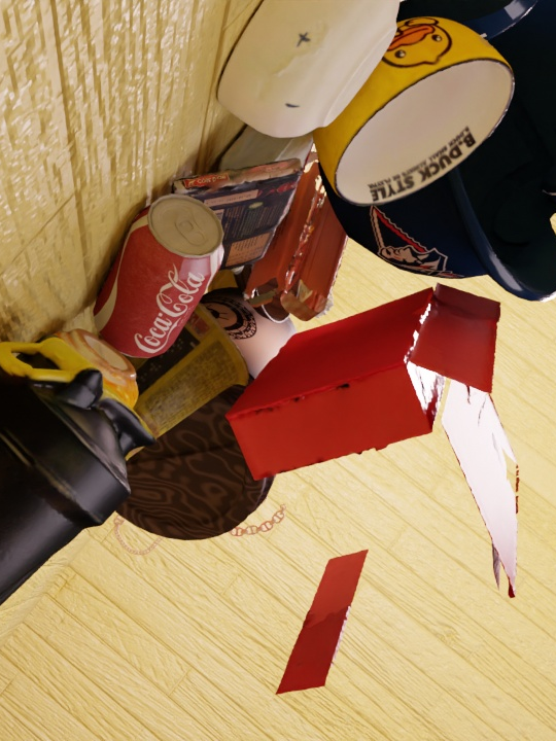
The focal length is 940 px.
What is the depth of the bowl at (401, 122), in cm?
56.5
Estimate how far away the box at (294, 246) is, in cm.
82.1
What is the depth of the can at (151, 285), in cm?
53.9
